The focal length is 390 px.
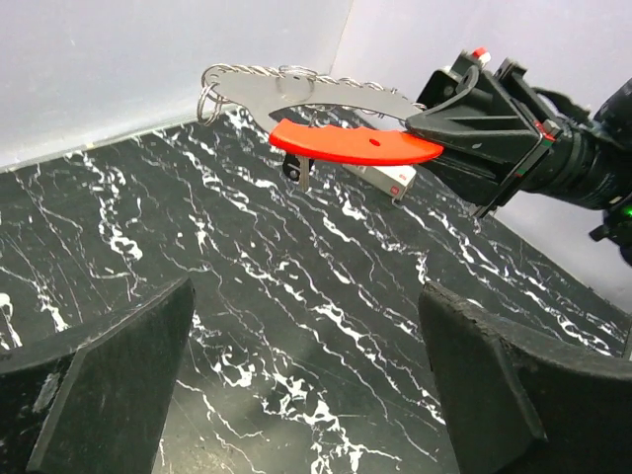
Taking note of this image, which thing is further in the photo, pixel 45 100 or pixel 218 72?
pixel 45 100

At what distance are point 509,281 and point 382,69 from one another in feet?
1.56

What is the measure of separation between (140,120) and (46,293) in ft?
1.02

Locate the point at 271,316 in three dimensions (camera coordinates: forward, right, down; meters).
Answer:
(0.436, -0.042, 0.086)

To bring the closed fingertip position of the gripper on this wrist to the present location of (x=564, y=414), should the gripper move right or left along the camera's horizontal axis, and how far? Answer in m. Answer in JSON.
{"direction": "right", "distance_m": 0.044}

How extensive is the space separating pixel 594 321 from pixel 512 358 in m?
0.64

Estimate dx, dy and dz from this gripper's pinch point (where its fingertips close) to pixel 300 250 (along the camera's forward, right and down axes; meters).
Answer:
(0.363, -0.009, -0.005)

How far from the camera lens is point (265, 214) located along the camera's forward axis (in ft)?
1.76

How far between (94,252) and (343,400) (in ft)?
1.03

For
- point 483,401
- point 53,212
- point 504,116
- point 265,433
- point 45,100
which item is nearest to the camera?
point 483,401

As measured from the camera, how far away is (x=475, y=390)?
98mm

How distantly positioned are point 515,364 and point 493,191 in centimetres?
20.5

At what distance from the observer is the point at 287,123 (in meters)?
0.19

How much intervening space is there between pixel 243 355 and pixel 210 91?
281mm

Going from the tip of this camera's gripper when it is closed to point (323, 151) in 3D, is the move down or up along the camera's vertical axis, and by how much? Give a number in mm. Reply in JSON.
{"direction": "up", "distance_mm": 60}

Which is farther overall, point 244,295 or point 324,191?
point 324,191

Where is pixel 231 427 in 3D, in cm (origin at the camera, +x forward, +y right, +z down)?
(35.1, -7.0, 17.1)

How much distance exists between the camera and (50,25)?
434 mm

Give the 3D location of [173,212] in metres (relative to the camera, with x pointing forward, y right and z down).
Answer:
(0.497, -0.174, -0.035)

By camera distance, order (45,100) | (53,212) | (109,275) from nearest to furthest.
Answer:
(109,275), (53,212), (45,100)

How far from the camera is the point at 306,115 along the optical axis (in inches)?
29.12

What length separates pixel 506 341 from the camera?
0.09 metres

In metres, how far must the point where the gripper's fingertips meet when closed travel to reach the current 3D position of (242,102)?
0.10

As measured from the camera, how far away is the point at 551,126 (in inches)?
9.15

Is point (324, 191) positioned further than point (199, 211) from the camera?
Yes

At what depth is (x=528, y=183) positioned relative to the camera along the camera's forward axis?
28.4 cm

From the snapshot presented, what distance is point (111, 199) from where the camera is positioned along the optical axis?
1.585 ft
